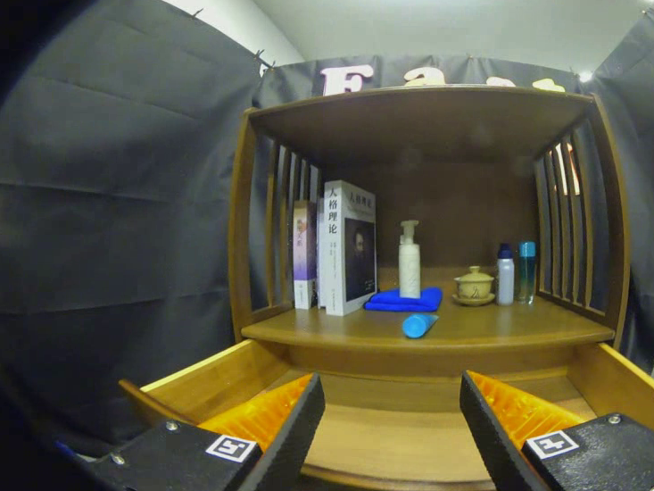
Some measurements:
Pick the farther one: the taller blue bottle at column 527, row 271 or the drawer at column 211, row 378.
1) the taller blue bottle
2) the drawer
1
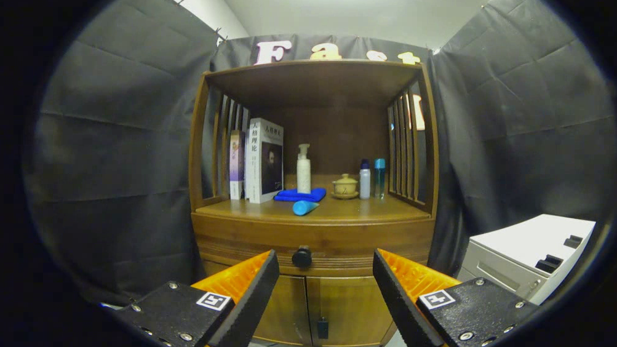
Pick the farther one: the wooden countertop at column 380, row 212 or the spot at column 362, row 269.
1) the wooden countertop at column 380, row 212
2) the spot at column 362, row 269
1
